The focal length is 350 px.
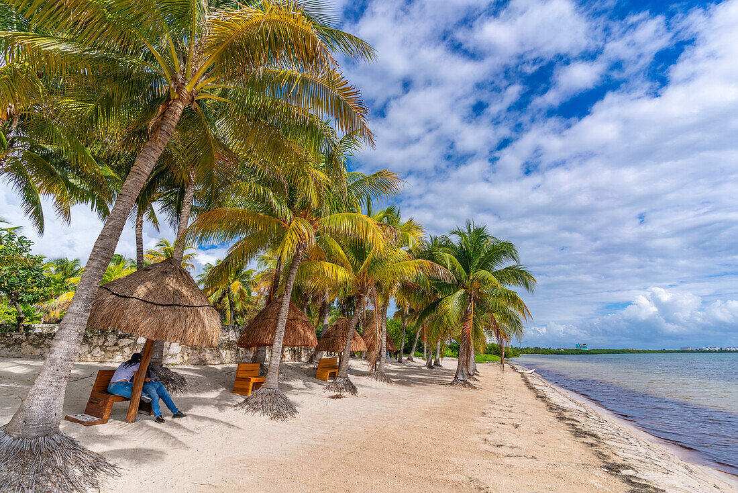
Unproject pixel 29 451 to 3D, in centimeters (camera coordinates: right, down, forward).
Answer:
(-340, 205, 352)

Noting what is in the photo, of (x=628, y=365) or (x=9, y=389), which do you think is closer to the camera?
(x=9, y=389)

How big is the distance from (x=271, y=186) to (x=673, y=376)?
1822 inches

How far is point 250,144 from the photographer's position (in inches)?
260

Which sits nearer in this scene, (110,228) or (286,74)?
(110,228)

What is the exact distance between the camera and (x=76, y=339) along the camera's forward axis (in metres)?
4.14

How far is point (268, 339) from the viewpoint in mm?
10750

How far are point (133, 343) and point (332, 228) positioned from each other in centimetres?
736

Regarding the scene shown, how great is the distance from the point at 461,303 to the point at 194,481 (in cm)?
1293

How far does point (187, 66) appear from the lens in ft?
17.4

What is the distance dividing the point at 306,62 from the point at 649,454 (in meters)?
9.76

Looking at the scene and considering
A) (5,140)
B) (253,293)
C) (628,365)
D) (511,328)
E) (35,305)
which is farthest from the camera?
(628,365)

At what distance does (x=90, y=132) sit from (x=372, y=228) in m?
6.36

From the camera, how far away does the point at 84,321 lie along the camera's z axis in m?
4.20

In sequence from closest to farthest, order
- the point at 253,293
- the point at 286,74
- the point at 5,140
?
the point at 286,74 → the point at 5,140 → the point at 253,293

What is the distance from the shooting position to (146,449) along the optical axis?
15.8 ft

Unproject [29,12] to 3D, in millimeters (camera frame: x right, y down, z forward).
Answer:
(-4079, -2812, 4230)

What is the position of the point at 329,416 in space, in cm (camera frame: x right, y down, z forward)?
(-94, 407, 846)

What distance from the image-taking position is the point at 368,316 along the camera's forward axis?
25.3m

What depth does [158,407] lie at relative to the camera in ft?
19.8

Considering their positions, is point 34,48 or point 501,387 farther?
point 501,387

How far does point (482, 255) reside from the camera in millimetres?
16594

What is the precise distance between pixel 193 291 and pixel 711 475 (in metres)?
10.7
